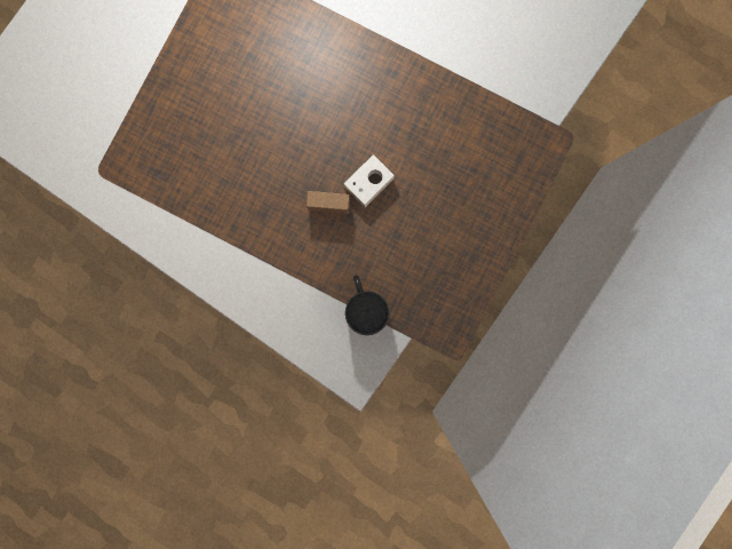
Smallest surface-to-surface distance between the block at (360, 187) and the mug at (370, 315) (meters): 0.12 m
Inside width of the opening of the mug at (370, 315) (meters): 0.06 m
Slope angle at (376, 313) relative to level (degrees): 0 deg
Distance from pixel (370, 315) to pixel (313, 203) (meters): 0.21 m
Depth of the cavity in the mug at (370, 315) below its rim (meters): 0.05 m
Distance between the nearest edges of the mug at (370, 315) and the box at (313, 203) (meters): 0.11 m
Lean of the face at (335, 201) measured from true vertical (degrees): 89 deg
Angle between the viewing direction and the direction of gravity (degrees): 2 deg
